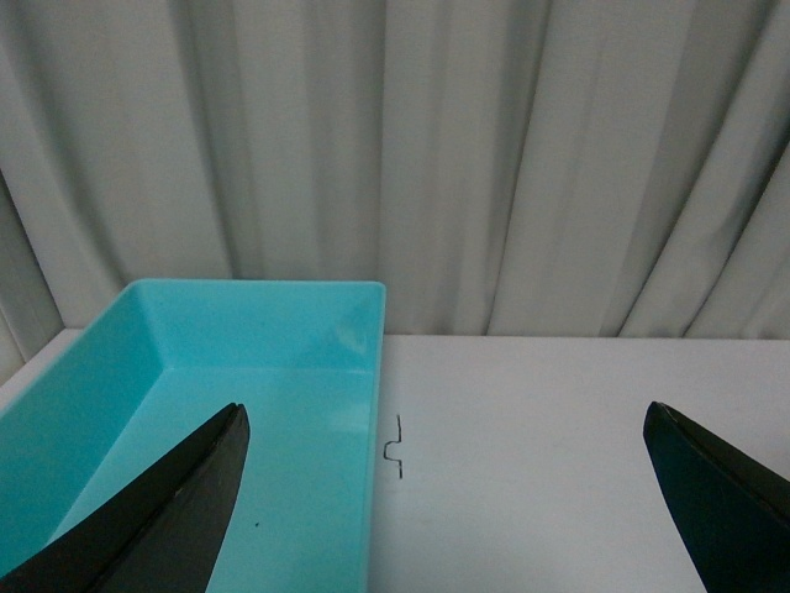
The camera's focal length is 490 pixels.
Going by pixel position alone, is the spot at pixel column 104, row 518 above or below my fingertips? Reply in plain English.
In the picture, the spot at pixel column 104, row 518 is below the fingertips.

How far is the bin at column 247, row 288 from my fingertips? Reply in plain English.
It measures 394 mm.

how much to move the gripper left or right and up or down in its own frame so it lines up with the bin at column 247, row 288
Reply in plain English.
You'd move 147 mm left and 151 mm down.

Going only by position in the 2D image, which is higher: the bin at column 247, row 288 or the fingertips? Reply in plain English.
The bin at column 247, row 288 is higher in the 2D image.

